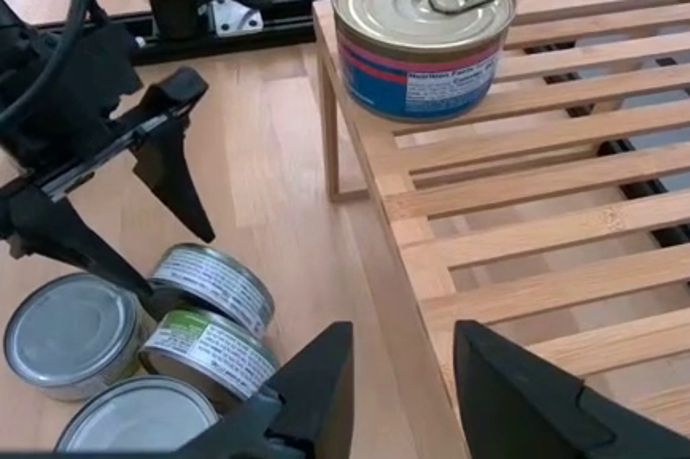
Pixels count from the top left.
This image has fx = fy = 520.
Considering only straight-line distance, is the green-labelled tuna tin seen at x=201, y=351 more than 9 centimeters from the gripper's fingertips? -> Yes
Which vertical direction in the image leads the gripper away from the lid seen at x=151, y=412? -> up
Can you tell me which way the gripper should slide sideways to avoid the lid? -> right
